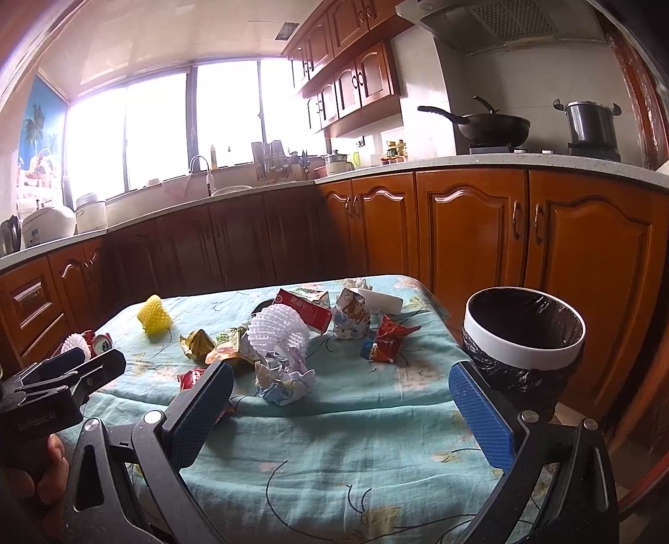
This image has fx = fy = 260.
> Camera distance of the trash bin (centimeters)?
~39 centimetres
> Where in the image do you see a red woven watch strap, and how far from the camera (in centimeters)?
No red woven watch strap in view, so I can't say.
